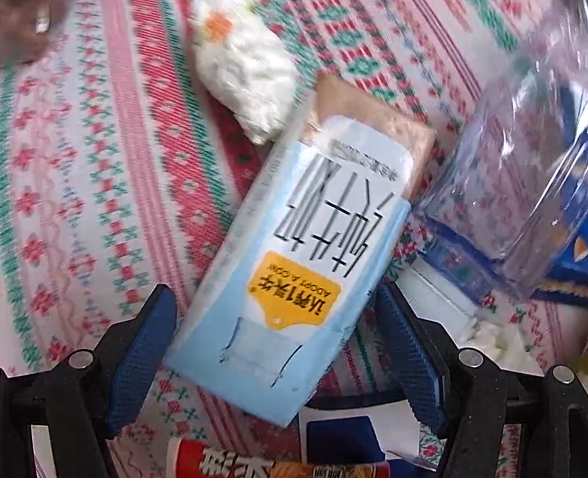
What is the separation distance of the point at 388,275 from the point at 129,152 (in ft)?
0.437

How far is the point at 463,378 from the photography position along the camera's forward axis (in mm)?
72

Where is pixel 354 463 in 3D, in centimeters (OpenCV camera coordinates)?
(2.9, 10.6, 13.5)

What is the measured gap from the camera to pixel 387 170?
10.8 cm

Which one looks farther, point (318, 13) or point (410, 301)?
point (318, 13)

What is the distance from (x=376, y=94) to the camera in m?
0.147

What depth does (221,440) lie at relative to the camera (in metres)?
0.140

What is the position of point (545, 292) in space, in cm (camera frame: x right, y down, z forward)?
(12.0, 2.9, 13.2)

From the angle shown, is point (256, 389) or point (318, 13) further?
point (318, 13)

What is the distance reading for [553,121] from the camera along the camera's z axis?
0.123m

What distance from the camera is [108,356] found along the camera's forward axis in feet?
0.248

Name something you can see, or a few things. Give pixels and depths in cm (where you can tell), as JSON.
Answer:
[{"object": "patterned tablecloth", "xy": [69, 167], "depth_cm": 15.3}, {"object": "clear plastic bag", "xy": [541, 167]}, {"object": "crumpled white tissue", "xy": [243, 61], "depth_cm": 12.5}, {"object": "light blue milk carton", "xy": [299, 269], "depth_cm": 10.9}]

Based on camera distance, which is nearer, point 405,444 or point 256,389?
point 256,389

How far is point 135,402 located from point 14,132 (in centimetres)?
19.2

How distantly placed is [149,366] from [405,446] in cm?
12.0

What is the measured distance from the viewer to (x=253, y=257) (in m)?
0.109

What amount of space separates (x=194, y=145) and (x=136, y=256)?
5.8cm

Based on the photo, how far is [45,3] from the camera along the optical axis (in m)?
0.142
